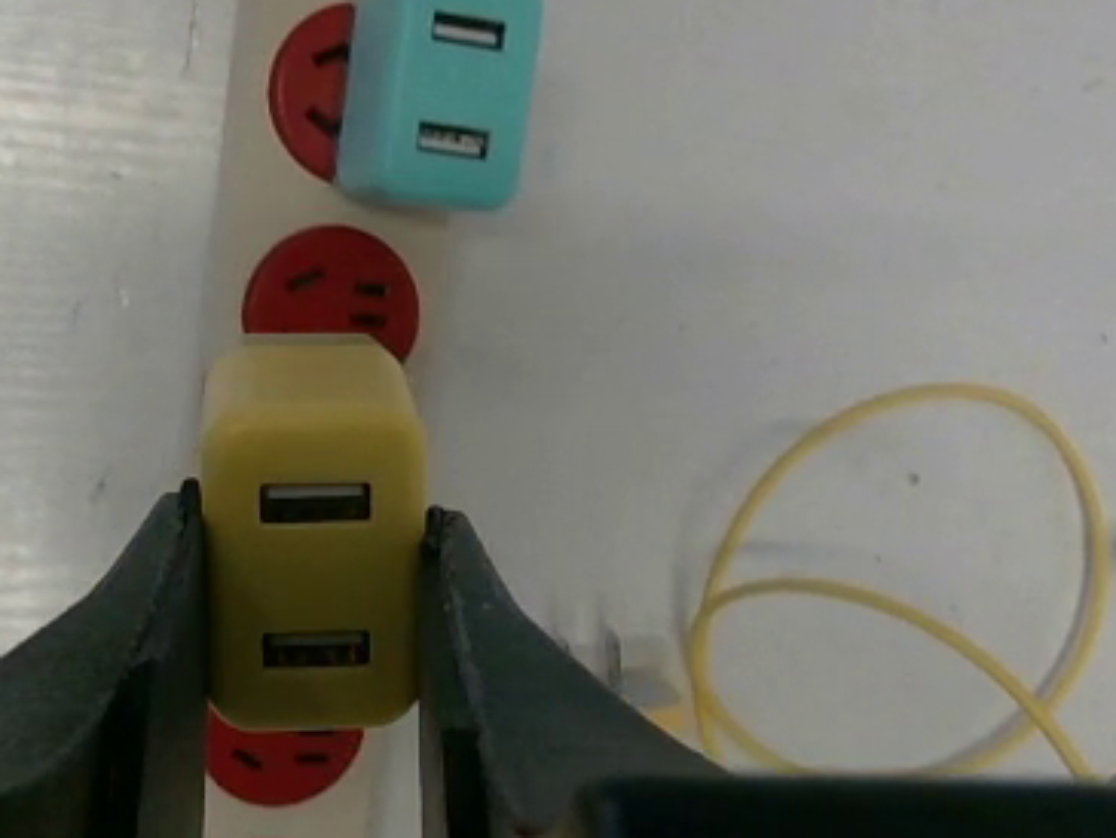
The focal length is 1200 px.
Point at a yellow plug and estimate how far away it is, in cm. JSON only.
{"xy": [313, 441], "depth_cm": 13.1}
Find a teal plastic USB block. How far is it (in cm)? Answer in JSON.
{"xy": [450, 29], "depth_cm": 19.7}
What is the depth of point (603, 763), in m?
0.075
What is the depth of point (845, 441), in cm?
30.6
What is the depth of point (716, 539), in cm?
30.3
